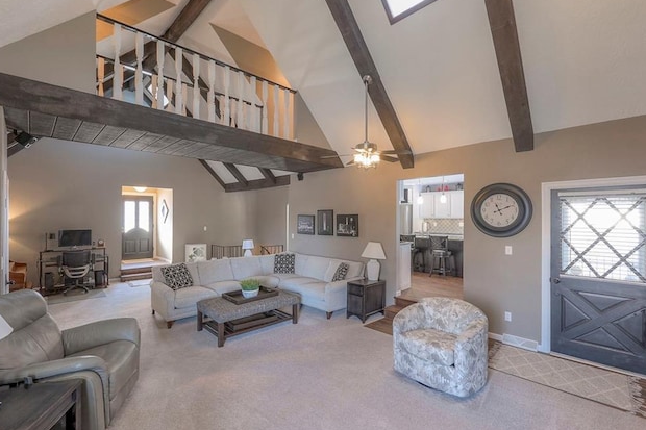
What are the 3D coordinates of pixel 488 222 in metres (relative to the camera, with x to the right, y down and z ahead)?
(2.37, 0.10, 4.28)

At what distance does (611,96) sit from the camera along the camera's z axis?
322 centimetres

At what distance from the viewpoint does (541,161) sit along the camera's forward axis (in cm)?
385

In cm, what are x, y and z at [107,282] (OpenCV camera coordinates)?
(-536, 168, 752)

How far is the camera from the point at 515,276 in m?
4.06

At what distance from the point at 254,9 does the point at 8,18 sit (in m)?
3.00

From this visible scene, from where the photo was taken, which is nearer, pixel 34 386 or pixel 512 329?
pixel 34 386

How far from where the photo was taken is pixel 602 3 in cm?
268

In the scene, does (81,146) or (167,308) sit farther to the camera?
(81,146)

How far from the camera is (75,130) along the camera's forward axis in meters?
3.73

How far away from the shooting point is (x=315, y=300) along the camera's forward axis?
525 cm

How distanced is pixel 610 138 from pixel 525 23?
1.67 m

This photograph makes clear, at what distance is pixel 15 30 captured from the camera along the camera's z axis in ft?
9.65

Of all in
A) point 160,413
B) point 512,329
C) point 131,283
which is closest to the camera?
point 160,413

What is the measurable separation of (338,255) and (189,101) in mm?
5550

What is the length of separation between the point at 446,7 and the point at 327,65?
1.87 meters

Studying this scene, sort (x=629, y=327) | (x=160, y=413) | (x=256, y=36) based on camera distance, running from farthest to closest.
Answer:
(x=256, y=36) → (x=629, y=327) → (x=160, y=413)

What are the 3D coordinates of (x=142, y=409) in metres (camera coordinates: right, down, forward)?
(-1.57, 1.69, 2.62)

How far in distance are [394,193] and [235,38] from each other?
4754 mm

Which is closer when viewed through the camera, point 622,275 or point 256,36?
point 622,275

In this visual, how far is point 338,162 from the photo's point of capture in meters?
6.18

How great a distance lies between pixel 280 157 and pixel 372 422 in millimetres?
3995

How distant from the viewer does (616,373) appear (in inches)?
129
